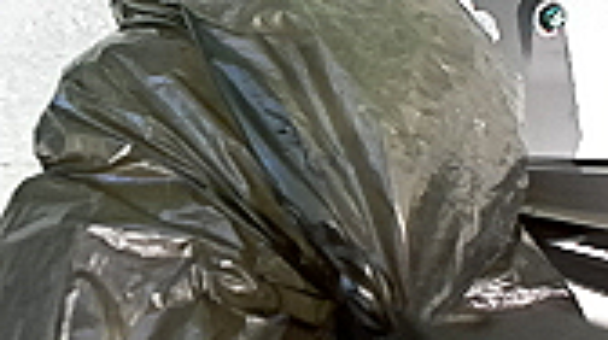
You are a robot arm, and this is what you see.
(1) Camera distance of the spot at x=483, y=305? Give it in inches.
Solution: 5.3 in.
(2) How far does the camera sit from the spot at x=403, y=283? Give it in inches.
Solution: 4.5 in.
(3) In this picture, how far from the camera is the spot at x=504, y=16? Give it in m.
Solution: 0.527 m.
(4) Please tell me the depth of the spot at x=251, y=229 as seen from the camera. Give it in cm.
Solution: 12.8 cm.
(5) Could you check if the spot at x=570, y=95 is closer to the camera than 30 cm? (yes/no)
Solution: No.
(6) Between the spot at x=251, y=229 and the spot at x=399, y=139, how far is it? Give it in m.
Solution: 0.066 m.
